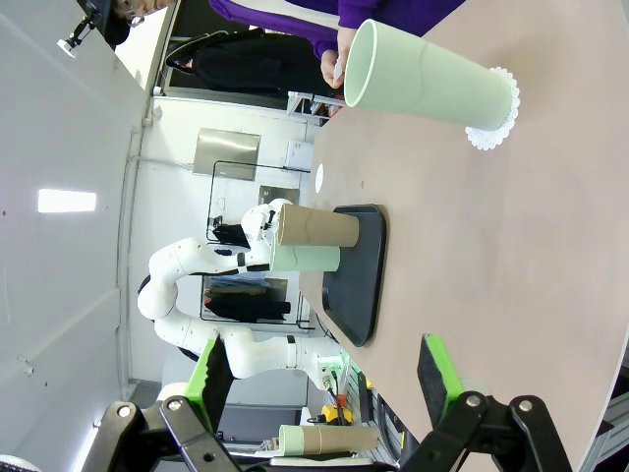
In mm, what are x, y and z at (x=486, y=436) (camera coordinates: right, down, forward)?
(48, 56, 86)

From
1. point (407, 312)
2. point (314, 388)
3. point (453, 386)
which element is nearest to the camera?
point (453, 386)

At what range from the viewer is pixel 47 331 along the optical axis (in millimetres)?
2198

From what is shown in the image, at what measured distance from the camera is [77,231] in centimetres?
272.8

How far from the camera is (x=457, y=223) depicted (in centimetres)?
39.8

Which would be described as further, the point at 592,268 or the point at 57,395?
the point at 57,395

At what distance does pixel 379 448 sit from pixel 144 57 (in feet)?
15.761

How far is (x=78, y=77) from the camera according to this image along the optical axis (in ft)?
7.423

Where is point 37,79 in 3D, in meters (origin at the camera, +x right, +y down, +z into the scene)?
(-1.949, -1.147, 1.709)

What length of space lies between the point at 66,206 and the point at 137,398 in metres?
3.042

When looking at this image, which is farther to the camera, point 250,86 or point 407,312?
point 250,86

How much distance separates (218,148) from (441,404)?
4.667m

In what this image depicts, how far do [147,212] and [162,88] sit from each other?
1723 millimetres

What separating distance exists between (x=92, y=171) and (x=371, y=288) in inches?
132.58

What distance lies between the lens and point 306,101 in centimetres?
369.0

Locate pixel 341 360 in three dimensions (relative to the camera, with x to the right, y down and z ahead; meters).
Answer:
(0.070, 0.374, 1.119)

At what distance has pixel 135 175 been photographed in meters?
4.134

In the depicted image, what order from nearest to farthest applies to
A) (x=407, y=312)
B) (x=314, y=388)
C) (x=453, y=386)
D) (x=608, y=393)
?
(x=453, y=386)
(x=608, y=393)
(x=407, y=312)
(x=314, y=388)

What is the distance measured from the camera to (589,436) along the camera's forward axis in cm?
18.1

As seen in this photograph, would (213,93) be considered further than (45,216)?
Yes

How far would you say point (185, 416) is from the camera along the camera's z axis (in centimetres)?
8.9

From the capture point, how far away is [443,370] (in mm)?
107

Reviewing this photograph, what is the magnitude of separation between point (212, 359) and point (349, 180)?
74.3cm
